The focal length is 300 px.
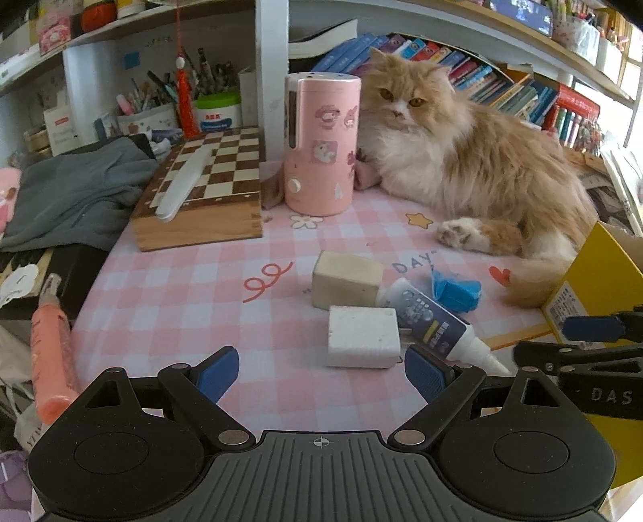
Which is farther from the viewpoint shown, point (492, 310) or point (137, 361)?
point (492, 310)

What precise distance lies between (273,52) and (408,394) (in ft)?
1.50

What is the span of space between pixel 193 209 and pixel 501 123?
422 mm

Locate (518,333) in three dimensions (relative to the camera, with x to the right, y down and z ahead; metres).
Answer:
(0.184, 0.053, 0.238)

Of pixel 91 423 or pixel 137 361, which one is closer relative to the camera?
pixel 91 423

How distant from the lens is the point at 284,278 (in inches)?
10.93

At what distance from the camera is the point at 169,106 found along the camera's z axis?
1.654 ft

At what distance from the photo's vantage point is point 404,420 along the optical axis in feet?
0.61

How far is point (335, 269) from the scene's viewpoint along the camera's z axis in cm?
22.9

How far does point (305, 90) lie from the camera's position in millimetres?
249

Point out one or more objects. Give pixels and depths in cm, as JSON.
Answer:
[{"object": "tube", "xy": [430, 321], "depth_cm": 21.2}, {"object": "pink canister", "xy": [321, 145], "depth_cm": 28.9}, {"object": "chessboard box", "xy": [205, 185], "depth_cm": 31.0}, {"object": "long-haired ginger-and-white cat", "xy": [474, 160], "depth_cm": 33.0}]

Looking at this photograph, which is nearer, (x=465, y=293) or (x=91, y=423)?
(x=91, y=423)

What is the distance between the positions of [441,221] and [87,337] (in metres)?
0.42

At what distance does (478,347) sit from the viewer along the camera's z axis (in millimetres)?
198

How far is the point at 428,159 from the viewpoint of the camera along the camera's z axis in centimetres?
36.2

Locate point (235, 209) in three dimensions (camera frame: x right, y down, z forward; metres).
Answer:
(-0.089, -0.068, 0.290)

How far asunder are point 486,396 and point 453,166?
34.7 cm

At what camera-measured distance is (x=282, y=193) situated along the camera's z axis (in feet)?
1.20
